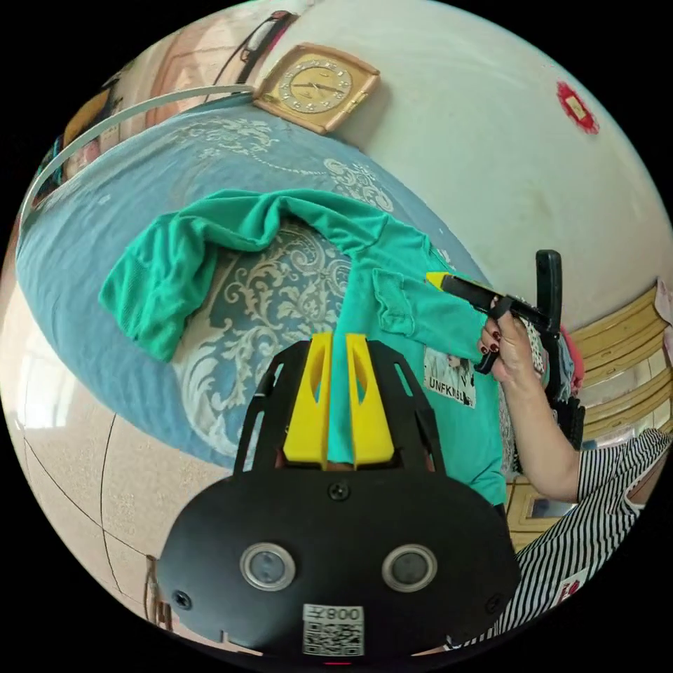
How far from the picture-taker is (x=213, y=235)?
0.825 feet

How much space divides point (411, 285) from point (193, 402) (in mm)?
603

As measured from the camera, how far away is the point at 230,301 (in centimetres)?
29.7

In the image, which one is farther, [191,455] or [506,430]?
[506,430]

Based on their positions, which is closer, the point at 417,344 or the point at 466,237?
the point at 417,344

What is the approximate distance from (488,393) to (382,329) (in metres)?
0.653

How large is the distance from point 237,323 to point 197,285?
89 millimetres

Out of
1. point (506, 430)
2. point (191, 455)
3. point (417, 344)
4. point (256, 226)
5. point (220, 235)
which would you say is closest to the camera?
point (191, 455)

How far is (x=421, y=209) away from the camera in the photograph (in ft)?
3.143

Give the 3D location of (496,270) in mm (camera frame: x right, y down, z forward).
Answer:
(1321, -613, 1278)

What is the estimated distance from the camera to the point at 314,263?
0.421 meters

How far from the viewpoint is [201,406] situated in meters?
0.231

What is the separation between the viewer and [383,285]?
487 millimetres

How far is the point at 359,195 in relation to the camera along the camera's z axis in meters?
0.643

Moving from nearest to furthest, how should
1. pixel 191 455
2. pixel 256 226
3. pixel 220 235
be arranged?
pixel 191 455 → pixel 220 235 → pixel 256 226

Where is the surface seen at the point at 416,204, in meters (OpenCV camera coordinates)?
(0.452, -0.820, 0.945)

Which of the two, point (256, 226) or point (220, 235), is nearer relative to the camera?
point (220, 235)

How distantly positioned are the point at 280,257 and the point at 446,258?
91.3 centimetres

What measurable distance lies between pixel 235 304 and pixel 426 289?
0.568 metres

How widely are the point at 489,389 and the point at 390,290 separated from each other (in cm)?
66.8

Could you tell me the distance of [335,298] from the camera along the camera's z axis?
16.60 inches

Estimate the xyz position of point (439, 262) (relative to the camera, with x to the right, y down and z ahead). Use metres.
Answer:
(0.462, -0.374, 0.804)

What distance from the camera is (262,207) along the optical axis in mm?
334
